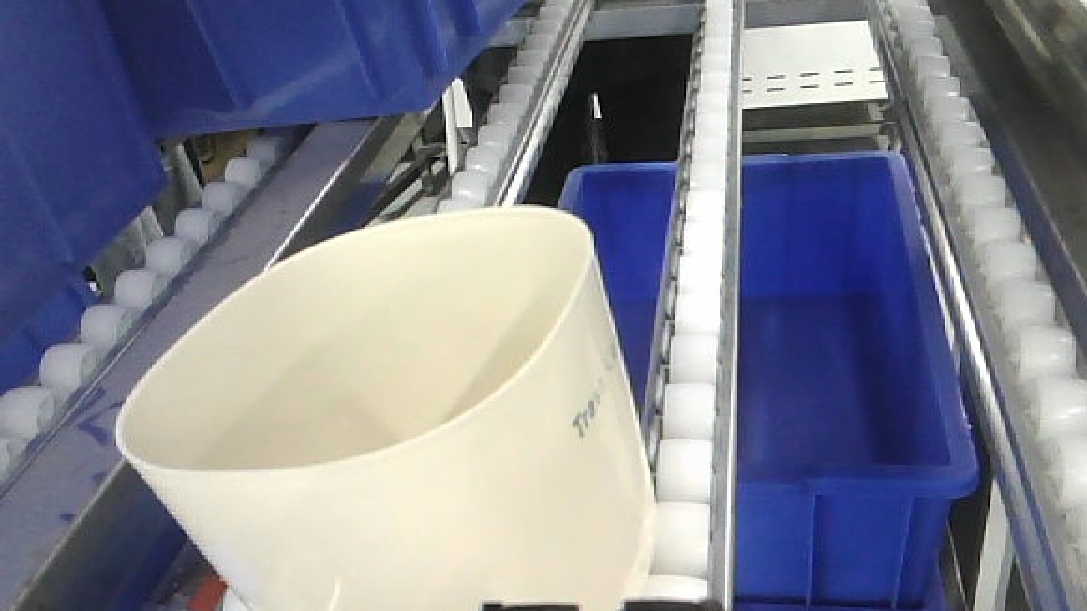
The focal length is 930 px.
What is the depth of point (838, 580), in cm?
70.7
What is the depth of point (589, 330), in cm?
25.6
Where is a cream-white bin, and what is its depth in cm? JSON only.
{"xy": [340, 390], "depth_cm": 33.3}
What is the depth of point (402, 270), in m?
0.33
